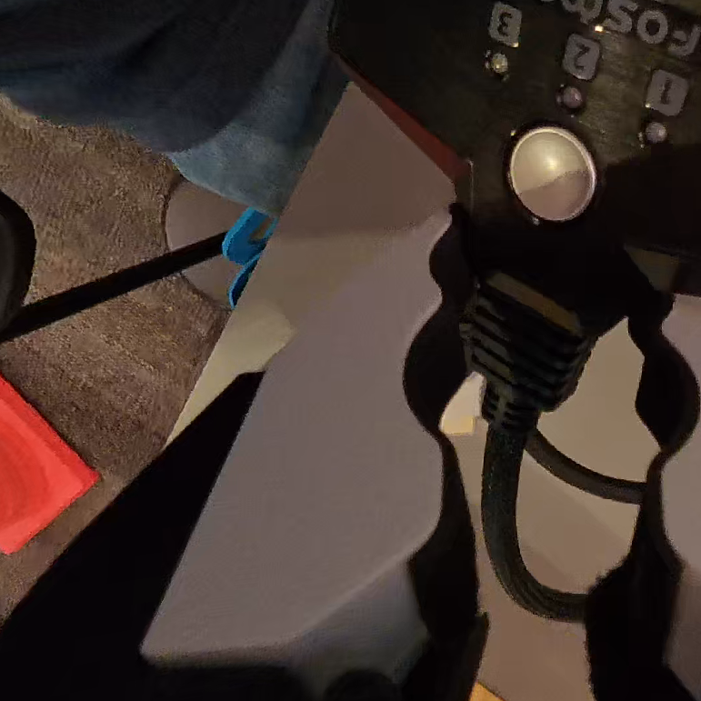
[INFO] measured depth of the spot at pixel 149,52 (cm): 33.9
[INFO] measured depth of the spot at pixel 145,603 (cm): 7.6
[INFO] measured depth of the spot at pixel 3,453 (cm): 150.6
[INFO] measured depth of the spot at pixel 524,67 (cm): 10.0
